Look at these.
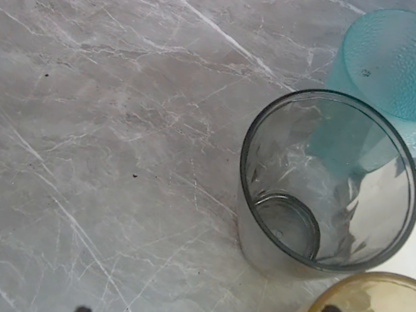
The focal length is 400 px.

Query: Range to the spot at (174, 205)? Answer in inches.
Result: Its depth is about 12.9 inches.
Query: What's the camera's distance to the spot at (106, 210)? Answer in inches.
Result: Maybe 12.8 inches.
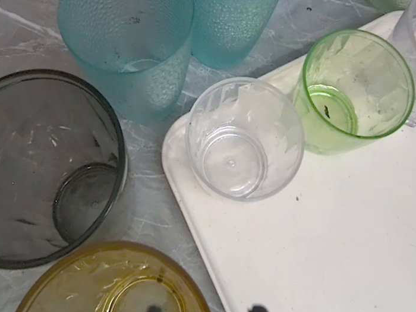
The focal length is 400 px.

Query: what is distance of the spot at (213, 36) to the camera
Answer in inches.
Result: Around 11.0 inches.
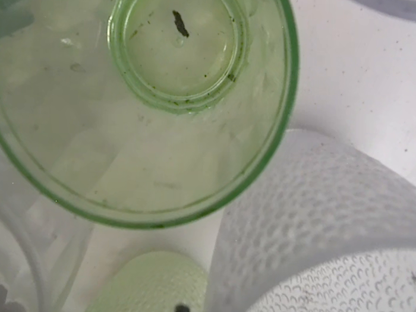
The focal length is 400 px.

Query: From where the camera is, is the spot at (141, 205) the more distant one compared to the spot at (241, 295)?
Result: yes
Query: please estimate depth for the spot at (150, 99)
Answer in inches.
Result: Looks like 6.4 inches.
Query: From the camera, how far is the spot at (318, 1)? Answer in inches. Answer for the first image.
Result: Around 15.9 inches.
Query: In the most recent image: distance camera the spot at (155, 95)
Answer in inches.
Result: Maybe 6.4 inches.
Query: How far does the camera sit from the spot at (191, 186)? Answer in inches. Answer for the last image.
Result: The spot at (191, 186) sits about 4.2 inches away.
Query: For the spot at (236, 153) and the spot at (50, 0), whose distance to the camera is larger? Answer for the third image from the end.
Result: The spot at (50, 0) is the more distant one.
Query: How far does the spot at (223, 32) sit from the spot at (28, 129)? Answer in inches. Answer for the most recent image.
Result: That's roughly 3.4 inches.
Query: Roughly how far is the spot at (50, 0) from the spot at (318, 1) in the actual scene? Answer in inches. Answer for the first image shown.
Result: 11.0 inches
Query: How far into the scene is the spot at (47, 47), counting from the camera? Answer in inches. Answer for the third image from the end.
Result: Estimated at 14.8 inches.
